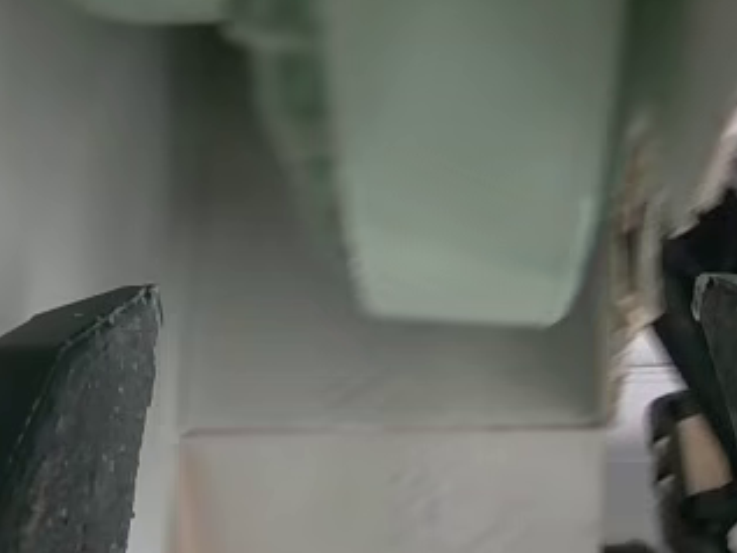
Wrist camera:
distance from camera to pixel (719, 340)? Roughly is fine. Reply in plain English.
The camera's distance to pixel (719, 340) comes out to 10 centimetres.
How much distance separates the camera from pixel (514, 547)? Roughly is fine. Reply in plain English.
The photo places pixel (514, 547) at a depth of 20 centimetres.
Does pixel (119, 547) appear closer to the camera than pixel (589, 379) in this picture?
yep
What's the z-distance of pixel (124, 530) from the camera? Roughly is fine. Reply in plain English.
The camera is separated from pixel (124, 530) by 9 centimetres.
